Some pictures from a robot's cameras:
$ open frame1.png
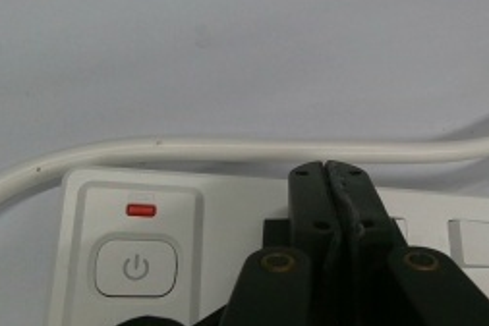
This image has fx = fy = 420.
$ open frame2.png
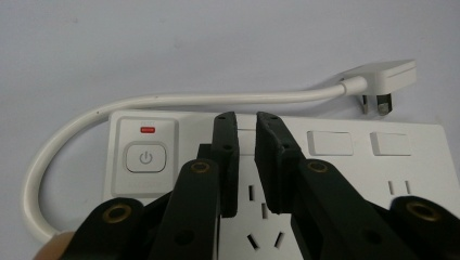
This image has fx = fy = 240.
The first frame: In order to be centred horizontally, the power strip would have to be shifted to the right.
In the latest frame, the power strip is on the right.
